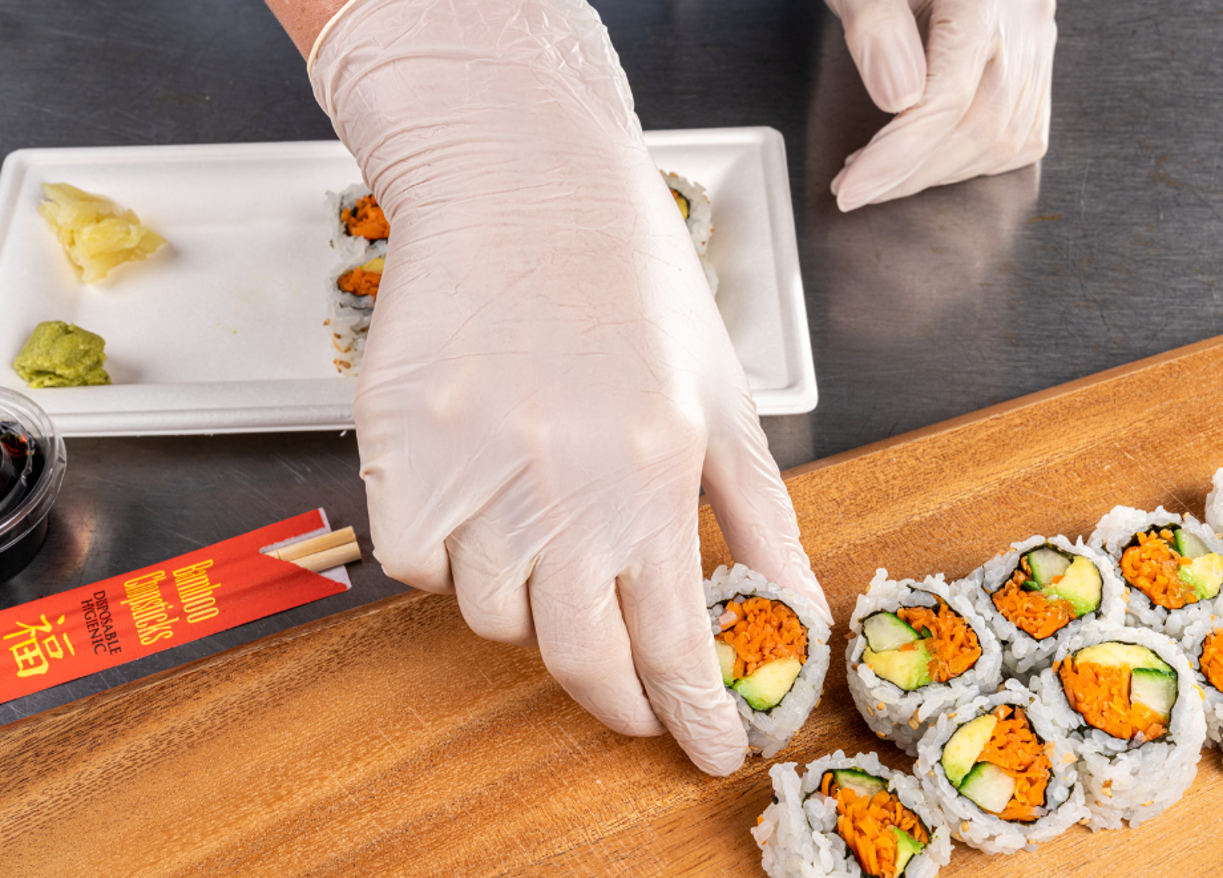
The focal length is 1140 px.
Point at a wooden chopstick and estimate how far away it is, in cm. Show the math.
Position in the image: (322, 551)
Endpoints: (267, 554), (359, 546)
Apparent span = sqrt((359 - 267)**2 + (554 - 546)**2) = 92 px
Physical span ~ 2.5 cm
Depth = focal length * physical span / apparent span = 1140 * 2.5 / 92 = 31.0 cm
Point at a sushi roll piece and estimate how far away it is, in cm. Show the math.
Position in the image: (1126, 719)
Endpoints: (1102, 623), (1150, 817)
Apparent span = sqrt((1150 - 1102)**2 + (817 - 623)**2) = 200 px
Physical span ~ 4.7 cm
Depth = focal length * physical span / apparent span = 1140 * 4.7 / 200 = 26.8 cm
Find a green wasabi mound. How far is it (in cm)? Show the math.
Position in the image: (61, 357)
Endpoints: (17, 355), (105, 358)
Apparent span = sqrt((105 - 17)**2 + (358 - 355)**2) = 88 px
Physical span ~ 2.6 cm
Depth = focal length * physical span / apparent span = 1140 * 2.6 / 88 = 33.7 cm
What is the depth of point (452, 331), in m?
0.241
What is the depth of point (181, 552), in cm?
32.4
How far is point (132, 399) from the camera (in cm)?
32.9
